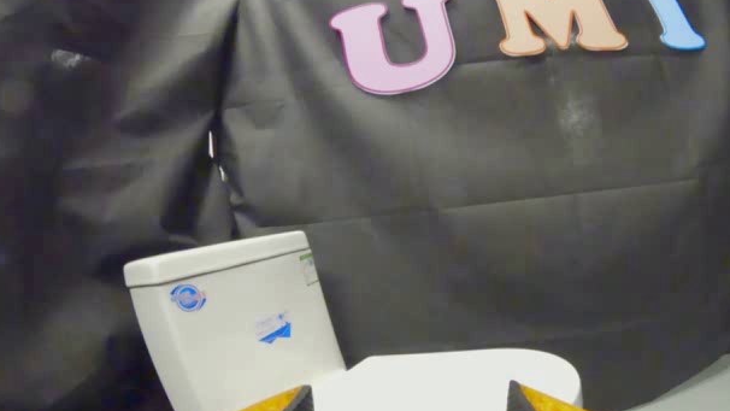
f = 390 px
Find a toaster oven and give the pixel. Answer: I don't see a toaster oven.
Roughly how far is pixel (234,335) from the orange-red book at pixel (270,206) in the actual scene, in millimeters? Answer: No orange-red book in view, so I can't say.
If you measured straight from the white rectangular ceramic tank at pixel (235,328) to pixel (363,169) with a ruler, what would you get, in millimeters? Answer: 497 millimetres
